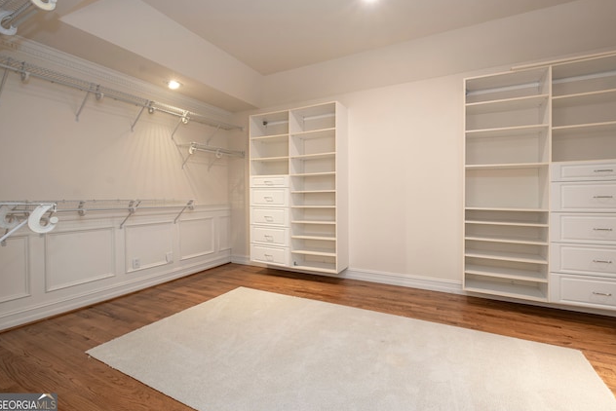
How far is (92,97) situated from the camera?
9.48 feet

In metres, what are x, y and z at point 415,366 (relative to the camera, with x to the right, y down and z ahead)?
(0.68, 1.02, 1.80)

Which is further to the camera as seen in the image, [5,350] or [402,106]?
[402,106]

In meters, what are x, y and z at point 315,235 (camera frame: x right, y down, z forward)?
(0.10, 0.42, 3.99)

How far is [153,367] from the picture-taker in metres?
1.80

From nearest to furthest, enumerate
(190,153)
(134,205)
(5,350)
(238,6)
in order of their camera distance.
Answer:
1. (5,350)
2. (238,6)
3. (134,205)
4. (190,153)

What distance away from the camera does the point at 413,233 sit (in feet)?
11.3

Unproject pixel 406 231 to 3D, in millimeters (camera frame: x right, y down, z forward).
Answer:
(1208, 315, 3480)

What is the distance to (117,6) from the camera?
2.43 m

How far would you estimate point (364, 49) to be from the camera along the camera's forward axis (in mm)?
3384

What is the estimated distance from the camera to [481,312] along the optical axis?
2.69 m

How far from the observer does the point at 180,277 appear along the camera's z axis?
383 centimetres

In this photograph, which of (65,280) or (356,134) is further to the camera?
(356,134)

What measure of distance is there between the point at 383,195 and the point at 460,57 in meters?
1.70

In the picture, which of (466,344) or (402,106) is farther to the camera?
(402,106)

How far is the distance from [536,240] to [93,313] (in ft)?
14.3

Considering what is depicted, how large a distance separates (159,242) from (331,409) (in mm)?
2970

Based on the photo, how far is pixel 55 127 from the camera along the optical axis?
2620 millimetres

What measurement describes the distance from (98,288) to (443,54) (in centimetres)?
443

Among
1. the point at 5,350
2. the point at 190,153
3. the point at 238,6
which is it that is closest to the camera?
the point at 5,350

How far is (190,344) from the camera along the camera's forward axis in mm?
2085

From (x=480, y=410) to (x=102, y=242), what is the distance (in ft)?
11.3

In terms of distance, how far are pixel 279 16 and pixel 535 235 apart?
3.39m
